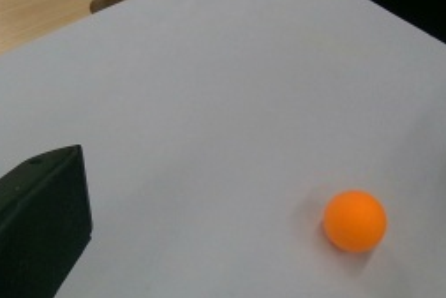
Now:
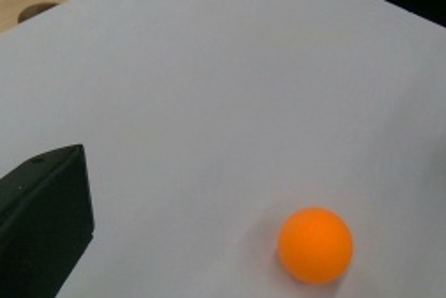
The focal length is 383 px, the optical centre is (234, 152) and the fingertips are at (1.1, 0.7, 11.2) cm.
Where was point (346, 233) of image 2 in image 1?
[382, 211]
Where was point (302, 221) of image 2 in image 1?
[345, 200]
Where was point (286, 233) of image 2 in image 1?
[331, 209]
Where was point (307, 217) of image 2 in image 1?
[349, 197]
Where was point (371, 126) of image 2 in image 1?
[396, 130]
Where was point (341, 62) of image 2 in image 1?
[371, 74]
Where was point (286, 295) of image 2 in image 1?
[327, 260]
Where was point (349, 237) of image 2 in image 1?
[384, 214]
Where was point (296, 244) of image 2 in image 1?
[339, 218]
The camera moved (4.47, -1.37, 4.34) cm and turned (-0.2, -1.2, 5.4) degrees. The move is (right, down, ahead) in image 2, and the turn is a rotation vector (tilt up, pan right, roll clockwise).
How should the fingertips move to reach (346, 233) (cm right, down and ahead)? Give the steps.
Match in image 1: (382, 211)
Lens distortion: small
With the camera's turn undone = (382, 211) rotated by (0.2, 1.2, -5.4) degrees = (396, 195)
Disparity in x = 396 - 346 = 50 px
Pixels from centre = 396 - 234 = 162 px
Depth = (focal length * move right - pixels from centre * move ahead) / disparity = (383 * 4.47 - 162 * 4.34) / 50 = (1712.01 - 703.08) / 50 = 1008.93 / 50 = 20.2 cm
Right of the camera = (x - centre x) * depth / focal length = (346 - 234) * 20.2 / 383 = 5.9 cm
Down from the camera = (y - centre y) * depth / focal length = (233 - 152) * 20.2 / 383 = 4.3 cm
From the fingertips = (right, down, depth) - fingertips = (5.9, 4.3, 20.2) - (1.1, 0.7, 11.2) = (4.8, 3.6, 9.0) cm
Between the fingers? no
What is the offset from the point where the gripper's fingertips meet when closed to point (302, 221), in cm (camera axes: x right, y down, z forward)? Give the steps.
Match in image 1: (345, 200)
Lens distortion: small
With the camera's turn undone = (345, 200) rotated by (0.2, 1.2, -5.4) degrees = (358, 188)
Disparity in x = 358 - 302 = 56 px
Pixels from centre = 358 - 234 = 124 px
Depth = (focal length * move right - pixels from centre * move ahead) / disparity = (383 * 4.47 - 124 * 4.34) / 56 = (1712.01 - 538.16) / 56 = 1173.85 / 56 = 21.0 cm
Right of the camera = (x - centre x) * depth / focal length = (302 - 234) * 21.0 / 383 = 3.7 cm
Down from the camera = (y - centre y) * depth / focal length = (221 - 152) * 21.0 / 383 = 3.8 cm
From the fingertips = (right, down, depth) - fingertips = (3.7, 3.8, 21.0) - (1.1, 0.7, 11.2) = (2.6, 3.1, 9.8) cm
Between the fingers? no
